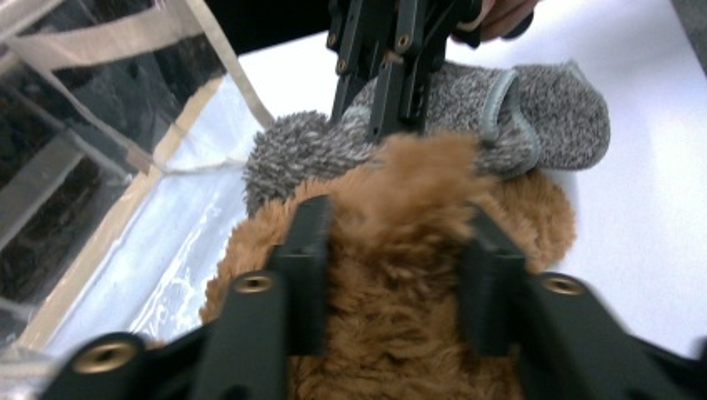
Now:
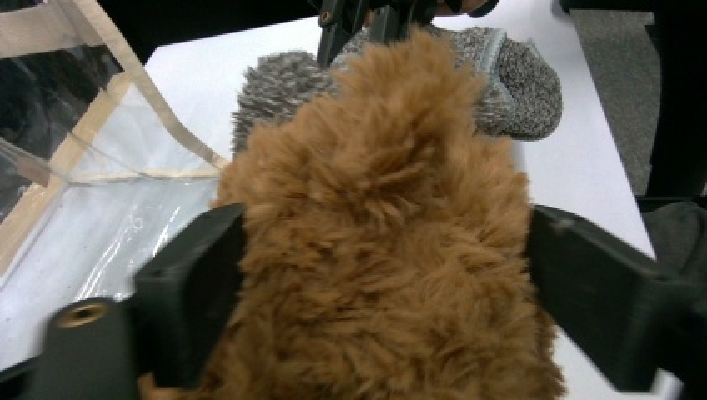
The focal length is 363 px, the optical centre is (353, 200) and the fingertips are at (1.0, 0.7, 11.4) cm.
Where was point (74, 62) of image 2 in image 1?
[180, 59]
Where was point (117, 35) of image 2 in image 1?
[219, 33]
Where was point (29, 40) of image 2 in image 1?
[144, 40]
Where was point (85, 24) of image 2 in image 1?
[194, 24]
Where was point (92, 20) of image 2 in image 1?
[200, 21]
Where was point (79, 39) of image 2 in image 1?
[186, 34]
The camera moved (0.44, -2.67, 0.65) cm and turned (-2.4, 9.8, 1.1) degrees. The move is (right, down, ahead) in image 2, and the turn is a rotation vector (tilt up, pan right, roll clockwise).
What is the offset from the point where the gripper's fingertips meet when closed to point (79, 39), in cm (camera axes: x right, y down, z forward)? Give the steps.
Match in image 1: (186, 34)
Lens distortion: small
With the camera's turn undone = (186, 34) rotated by (2.4, -9.8, -1.1) degrees = (95, 1)
Parallax in y = 1 - 39 = -38 px
Pixels from centre = 1 - 200 = -199 px
Depth = (focal length * move down - pixels from centre * move ahead) / parallax = (363 * (-2.67) - (-199) * 0.65) / (-38) = (-969.21 - (-129.35)) / (-38) = -839.86 / (-38) = 22.1 cm
Right of the camera: about -16.9 cm
Down from the camera: about -9.9 cm
Offset = (right, down, depth) - fingertips = (-16.9, -9.9, 22.1) - (1.0, 0.7, 11.4) = (-17.9, -10.6, 10.7) cm
Between the fingers? no
